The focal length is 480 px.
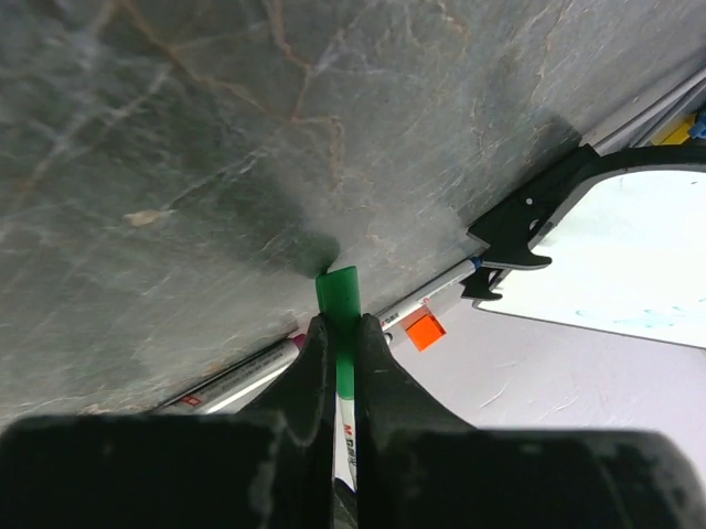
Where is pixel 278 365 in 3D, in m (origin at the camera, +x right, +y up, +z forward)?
(-0.029, -0.039, 0.186)

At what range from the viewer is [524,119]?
0.453 ft

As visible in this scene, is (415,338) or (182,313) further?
(415,338)

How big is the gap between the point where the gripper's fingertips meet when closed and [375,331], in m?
0.019

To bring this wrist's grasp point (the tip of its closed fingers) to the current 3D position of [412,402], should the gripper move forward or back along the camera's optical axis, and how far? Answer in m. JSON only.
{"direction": "back", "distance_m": 0.064}

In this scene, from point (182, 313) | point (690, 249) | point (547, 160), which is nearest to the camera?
point (182, 313)

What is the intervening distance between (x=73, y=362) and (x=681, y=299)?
1.031 feet

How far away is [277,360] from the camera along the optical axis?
7.32 inches

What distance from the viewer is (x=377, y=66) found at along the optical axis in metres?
0.071

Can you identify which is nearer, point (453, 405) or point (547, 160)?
point (547, 160)

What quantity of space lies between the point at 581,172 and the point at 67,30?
146 mm

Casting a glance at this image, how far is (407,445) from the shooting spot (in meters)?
0.034

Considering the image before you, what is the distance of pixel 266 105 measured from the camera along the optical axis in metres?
0.063

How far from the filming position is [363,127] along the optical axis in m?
0.084

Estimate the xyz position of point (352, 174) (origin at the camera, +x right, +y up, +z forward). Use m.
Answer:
(0.000, 0.018, 0.098)

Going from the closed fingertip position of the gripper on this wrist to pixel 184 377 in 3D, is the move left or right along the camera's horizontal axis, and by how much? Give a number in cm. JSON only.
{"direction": "left", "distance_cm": 5.2}

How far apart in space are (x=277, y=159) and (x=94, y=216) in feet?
0.092

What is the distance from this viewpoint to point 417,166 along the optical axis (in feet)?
0.386

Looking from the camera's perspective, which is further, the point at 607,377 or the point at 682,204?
the point at 607,377

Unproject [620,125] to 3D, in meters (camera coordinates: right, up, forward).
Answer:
(0.140, 0.073, 0.249)

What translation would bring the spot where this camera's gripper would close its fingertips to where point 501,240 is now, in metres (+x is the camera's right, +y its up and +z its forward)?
(0.072, 0.030, 0.077)

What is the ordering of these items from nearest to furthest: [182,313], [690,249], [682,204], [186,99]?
[186,99]
[182,313]
[682,204]
[690,249]

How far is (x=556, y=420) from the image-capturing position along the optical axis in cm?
77.9

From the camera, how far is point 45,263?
0.063 m

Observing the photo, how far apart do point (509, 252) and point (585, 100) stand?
0.080 meters

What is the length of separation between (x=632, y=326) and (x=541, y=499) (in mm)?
465

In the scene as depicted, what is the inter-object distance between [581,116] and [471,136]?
0.271 ft
